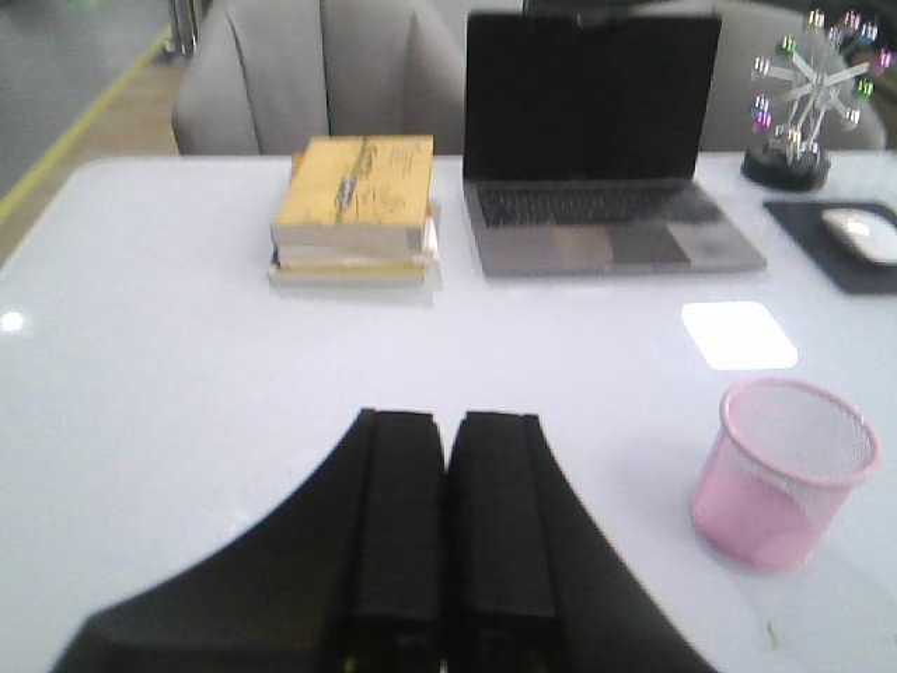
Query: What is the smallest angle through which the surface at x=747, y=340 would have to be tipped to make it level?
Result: 0°
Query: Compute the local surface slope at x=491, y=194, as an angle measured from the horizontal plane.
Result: 1°
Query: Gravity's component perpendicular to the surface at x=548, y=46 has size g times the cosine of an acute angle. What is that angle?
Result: 80°
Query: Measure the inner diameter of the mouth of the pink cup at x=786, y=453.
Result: 0.080 metres
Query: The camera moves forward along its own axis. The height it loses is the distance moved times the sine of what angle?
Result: 40°
